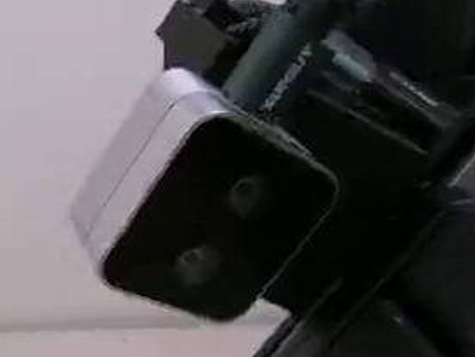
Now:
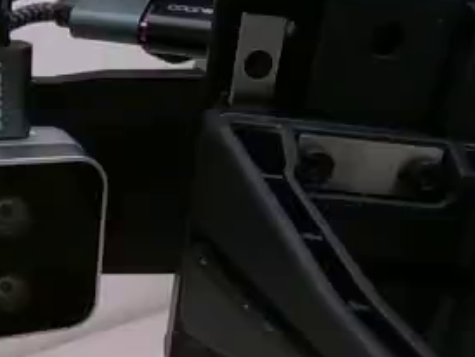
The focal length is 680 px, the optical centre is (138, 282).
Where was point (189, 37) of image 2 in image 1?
moved
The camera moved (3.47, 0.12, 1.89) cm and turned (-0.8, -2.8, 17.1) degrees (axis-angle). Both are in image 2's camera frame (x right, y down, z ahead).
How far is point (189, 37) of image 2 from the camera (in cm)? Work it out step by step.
In image 1: it moved, so can't triangulate
Depth ≈ 17.0 cm
